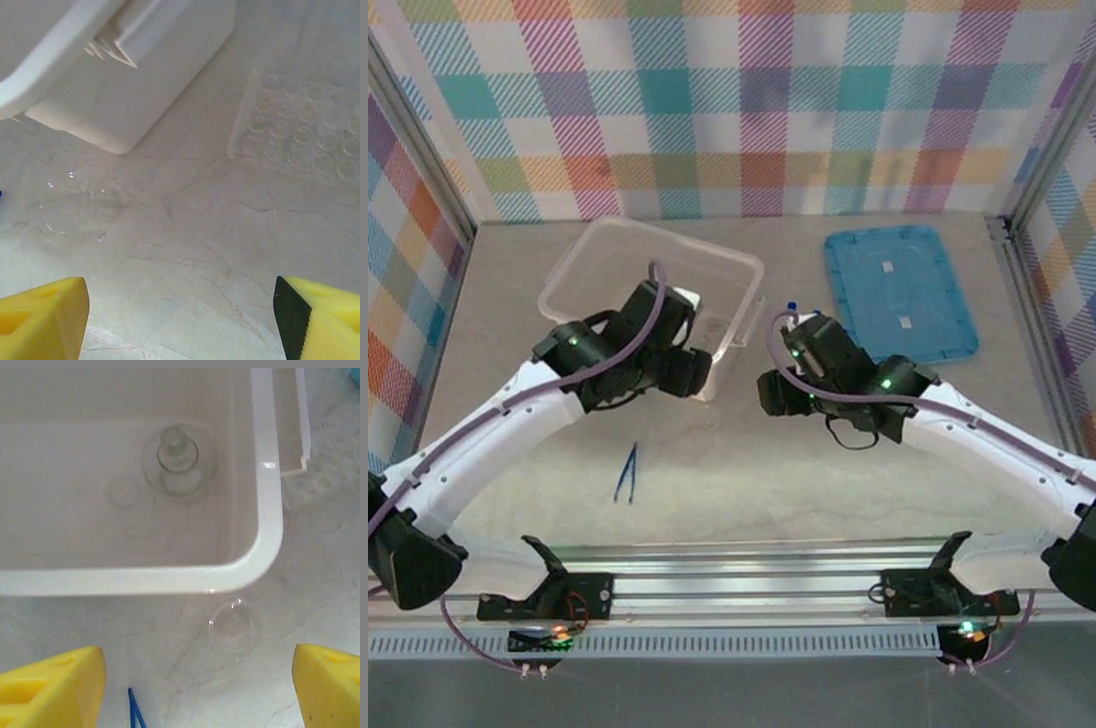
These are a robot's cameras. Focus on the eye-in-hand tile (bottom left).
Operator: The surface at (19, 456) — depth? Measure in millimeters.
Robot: around 357 millimeters
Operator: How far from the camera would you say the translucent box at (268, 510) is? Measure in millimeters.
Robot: around 151 millimeters
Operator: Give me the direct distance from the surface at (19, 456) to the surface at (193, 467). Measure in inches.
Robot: around 8.6 inches
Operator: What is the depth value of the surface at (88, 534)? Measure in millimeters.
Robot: around 333 millimeters
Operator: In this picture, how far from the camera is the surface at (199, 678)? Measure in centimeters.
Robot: around 29.8 centimeters
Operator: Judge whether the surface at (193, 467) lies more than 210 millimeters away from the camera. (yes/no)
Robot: yes
